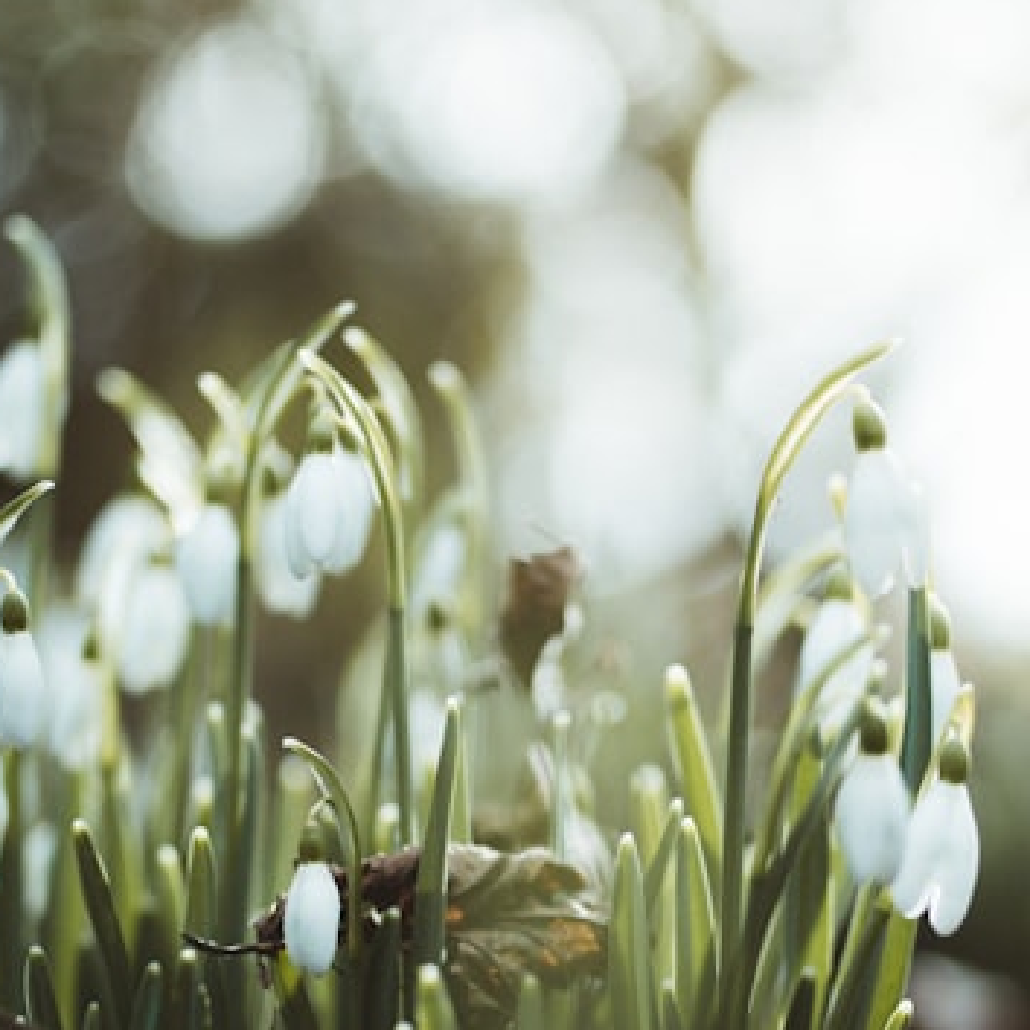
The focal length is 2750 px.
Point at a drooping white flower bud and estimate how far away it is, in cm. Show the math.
Position in the image: (941, 845)
Edge pixels: (932, 932), (955, 734)
Size in pixels = sqrt((955 - 932)^2 + (932 - 734)^2) = 199 px
True size: about 2.2 cm
Distance from the camera = focal length * true size / size in pixels = 2750 * 2.2 / 199 = 30.4 cm
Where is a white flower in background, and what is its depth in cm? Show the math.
Position in the image: (883, 510)
Edge pixels: (862, 400), (894, 583)
Size in pixels = sqrt((894 - 862)^2 + (583 - 400)^2) = 186 px
True size: about 2.2 cm
Distance from the camera = focal length * true size / size in pixels = 2750 * 2.2 / 186 = 32.5 cm
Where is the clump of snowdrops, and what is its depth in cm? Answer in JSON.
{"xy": [254, 920], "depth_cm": 35.8}
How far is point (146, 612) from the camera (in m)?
0.39
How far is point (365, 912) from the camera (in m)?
0.33
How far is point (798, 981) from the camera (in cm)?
31.8
